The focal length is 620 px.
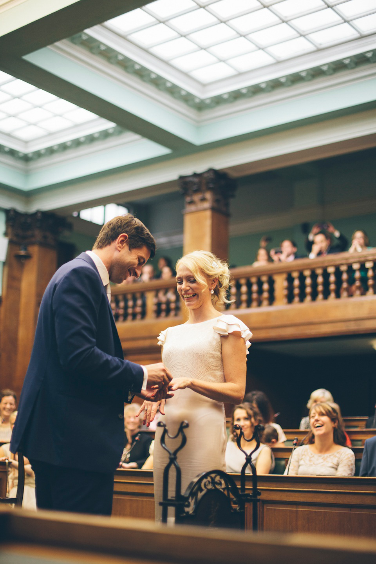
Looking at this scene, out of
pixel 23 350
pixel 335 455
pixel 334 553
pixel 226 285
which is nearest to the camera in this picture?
pixel 334 553

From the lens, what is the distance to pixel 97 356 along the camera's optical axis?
2.04m

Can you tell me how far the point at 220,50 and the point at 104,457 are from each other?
7305 millimetres

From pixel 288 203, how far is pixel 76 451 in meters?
11.4

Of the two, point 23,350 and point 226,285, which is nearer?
point 226,285

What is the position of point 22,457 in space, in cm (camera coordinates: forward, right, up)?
(261, -69, -73)

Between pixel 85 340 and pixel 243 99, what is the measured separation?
25.5 ft

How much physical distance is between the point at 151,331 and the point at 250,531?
721 centimetres

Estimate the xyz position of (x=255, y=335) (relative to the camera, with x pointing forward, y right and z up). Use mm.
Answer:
(9234, 995, -787)

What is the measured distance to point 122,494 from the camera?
401 centimetres

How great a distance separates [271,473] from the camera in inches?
201

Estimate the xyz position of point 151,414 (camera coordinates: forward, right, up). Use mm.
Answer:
(2531, -149, -537)

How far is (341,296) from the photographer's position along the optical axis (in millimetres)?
8594

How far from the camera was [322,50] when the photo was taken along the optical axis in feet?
27.1

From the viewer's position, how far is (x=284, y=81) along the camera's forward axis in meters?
8.66

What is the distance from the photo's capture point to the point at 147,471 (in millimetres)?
3916

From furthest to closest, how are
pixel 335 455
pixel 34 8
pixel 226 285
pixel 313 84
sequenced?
pixel 313 84 → pixel 34 8 → pixel 335 455 → pixel 226 285

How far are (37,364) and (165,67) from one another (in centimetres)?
735

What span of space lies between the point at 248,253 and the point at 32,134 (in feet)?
17.1

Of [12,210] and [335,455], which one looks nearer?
[335,455]

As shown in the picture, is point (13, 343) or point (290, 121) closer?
point (290, 121)

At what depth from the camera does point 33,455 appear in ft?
6.72

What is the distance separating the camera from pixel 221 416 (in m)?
2.55
